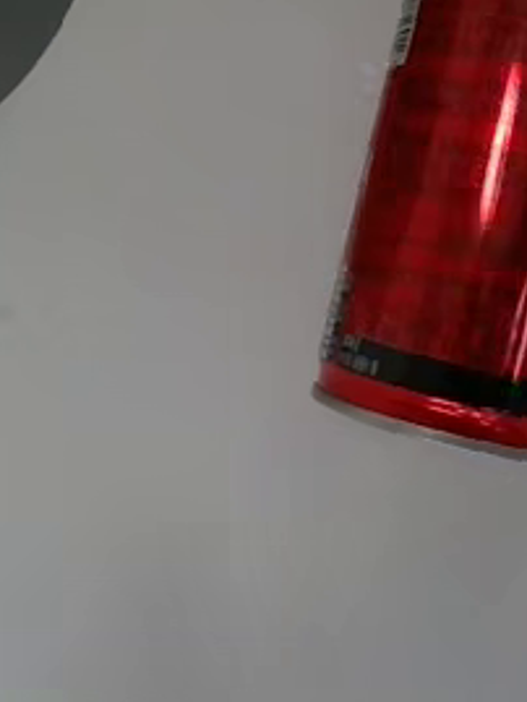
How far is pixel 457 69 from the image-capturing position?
17.3 centimetres

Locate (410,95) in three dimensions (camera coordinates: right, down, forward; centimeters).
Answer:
(2.7, -4.6, 18.0)

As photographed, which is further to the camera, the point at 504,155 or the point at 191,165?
the point at 191,165

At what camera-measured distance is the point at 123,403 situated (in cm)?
28.0

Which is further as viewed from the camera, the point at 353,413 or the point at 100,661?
the point at 100,661

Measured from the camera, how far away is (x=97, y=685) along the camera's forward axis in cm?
27.9

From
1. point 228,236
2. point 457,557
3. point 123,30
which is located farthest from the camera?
point 123,30

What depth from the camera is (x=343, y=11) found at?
246 mm

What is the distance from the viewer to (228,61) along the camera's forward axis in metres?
0.266

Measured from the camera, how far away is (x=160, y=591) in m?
0.269

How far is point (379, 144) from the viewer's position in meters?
0.187

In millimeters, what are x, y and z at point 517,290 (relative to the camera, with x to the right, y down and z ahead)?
(43, -10, 172)

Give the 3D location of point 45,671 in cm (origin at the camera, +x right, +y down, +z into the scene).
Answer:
(-5.6, 8.2, 28.9)

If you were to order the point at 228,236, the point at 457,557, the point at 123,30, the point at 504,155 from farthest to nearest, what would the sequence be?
the point at 123,30 > the point at 228,236 > the point at 457,557 > the point at 504,155

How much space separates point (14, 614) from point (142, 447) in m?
0.062

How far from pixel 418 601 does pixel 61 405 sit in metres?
0.117

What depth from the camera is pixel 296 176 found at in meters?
0.252

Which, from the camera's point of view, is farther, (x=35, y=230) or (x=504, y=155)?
(x=35, y=230)

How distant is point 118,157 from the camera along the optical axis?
0.286m

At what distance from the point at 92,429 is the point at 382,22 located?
0.132 metres

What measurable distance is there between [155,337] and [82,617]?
74 mm

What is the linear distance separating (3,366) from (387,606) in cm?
13.6

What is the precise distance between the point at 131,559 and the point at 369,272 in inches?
4.88
